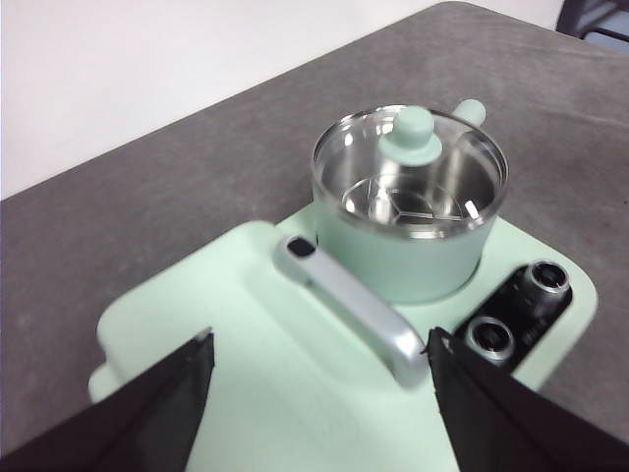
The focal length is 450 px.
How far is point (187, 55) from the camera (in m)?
0.631
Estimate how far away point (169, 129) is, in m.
0.665
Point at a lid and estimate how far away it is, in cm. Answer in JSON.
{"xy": [405, 171], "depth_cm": 35.5}
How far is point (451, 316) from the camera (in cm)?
36.2
